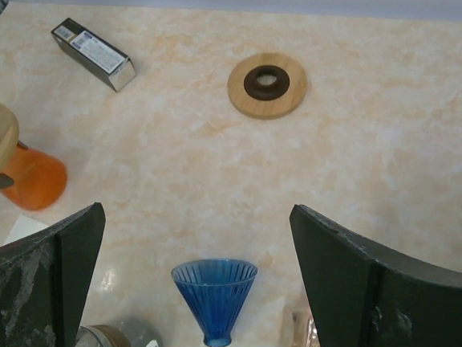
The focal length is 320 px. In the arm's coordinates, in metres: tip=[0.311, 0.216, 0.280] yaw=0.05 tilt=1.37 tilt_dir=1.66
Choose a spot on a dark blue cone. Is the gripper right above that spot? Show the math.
Dark blue cone: at (215, 286)
Where the gripper would land: (241, 287)
Error right in the image: about -0.019 m
Error up in the image: about -0.009 m
Image right, in the arm's axes = (cos(yaw), sin(yaw)) = (cos(0.05), sin(0.05)) = (0.999, 0.050)
Image up, in the arm's axes = (-sin(yaw), cos(yaw)) = (-0.050, 0.999)
Move = error right * image right + error up * image up = -0.019 * (0.999, 0.050) + (-0.009) * (-0.050, 0.999) = (-0.019, -0.010) m
Target = tip + move = (0.311, 0.216) + (-0.019, -0.010) = (0.292, 0.206) m
Length of the move = sqrt((-0.019)^2 + (-0.010)^2) = 0.021 m
Lined up (within 0.02 m)? 0.021 >= 0.02, so no
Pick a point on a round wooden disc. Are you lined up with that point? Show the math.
Round wooden disc: at (257, 108)
Where the gripper would land: (241, 287)
Error right in the image: about 0.040 m
Error up in the image: about 0.244 m
Image right, in the arm's axes = (cos(yaw), sin(yaw)) = (cos(0.05), sin(0.05)) = (0.999, 0.050)
Image up, in the arm's axes = (-sin(yaw), cos(yaw)) = (-0.050, 0.999)
Move = error right * image right + error up * image up = 0.040 * (0.999, 0.050) + 0.244 * (-0.050, 0.999) = (0.028, 0.246) m
Target = tip + move = (0.311, 0.216) + (0.028, 0.246) = (0.339, 0.462) m
Length of the move = sqrt(0.028^2 + 0.246^2) = 0.248 m
Lined up (within 0.02 m)? 0.248 >= 0.02, so no
